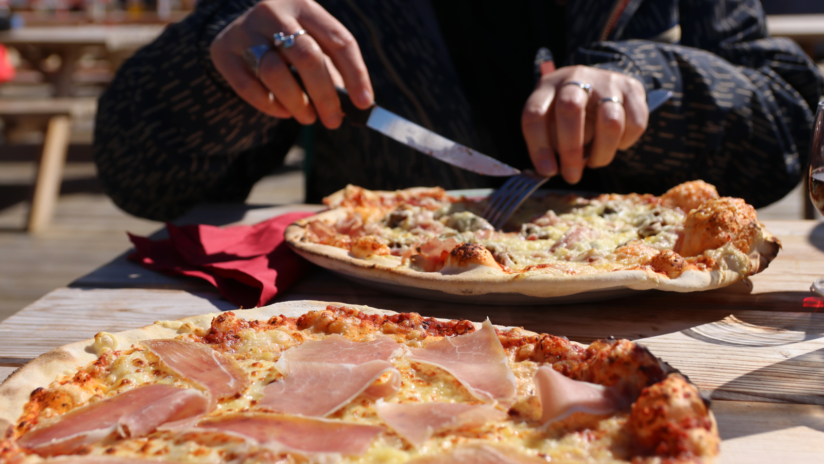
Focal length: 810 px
[INFO] proximity winner the pizza located at column 537, row 243 vs the prosciutto slice located at column 116, row 418: the prosciutto slice
[INFO] true distance the prosciutto slice located at column 116, row 418 to the pizza located at column 537, row 243: 27.1 centimeters
[INFO] the pizza located at column 537, row 243 length: 29.1 centimeters
